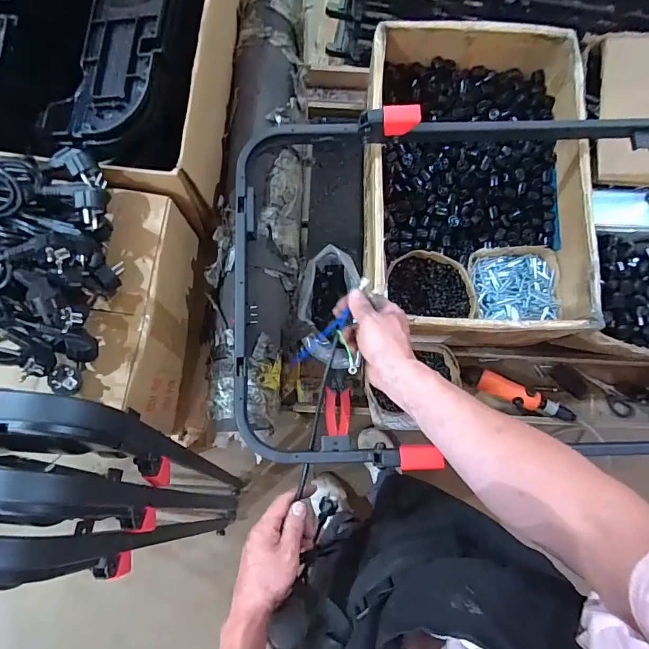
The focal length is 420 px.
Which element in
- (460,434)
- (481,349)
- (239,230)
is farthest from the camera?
(481,349)

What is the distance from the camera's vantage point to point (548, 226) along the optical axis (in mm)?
770

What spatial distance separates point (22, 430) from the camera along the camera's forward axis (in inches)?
16.50

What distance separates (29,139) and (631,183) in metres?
1.02

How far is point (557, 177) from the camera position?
0.77m

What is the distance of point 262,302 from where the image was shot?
2.008 feet

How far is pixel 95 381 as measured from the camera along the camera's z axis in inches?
21.01

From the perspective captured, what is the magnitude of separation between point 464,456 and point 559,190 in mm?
559

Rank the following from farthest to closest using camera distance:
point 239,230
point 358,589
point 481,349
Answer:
point 481,349
point 239,230
point 358,589

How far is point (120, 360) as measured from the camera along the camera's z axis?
21.13 inches

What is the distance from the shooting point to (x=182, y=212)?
621mm

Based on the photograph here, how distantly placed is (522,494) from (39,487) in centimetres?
49.1

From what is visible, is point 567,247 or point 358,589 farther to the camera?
point 567,247

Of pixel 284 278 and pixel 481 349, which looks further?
pixel 481 349

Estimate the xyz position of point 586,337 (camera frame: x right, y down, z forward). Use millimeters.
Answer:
(428, 22, 691)

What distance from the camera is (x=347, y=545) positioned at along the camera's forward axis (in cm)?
67.3

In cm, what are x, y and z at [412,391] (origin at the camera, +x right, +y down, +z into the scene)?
(10.0, 7.8, 47.9)

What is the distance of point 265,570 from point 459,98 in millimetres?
842

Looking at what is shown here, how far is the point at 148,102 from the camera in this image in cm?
56.7

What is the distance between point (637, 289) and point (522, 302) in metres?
0.23

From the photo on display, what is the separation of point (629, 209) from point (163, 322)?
87.0 cm

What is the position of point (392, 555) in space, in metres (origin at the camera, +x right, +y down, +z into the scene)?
(0.088, 0.299, 0.532)

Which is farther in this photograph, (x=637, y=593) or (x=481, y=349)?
(x=481, y=349)
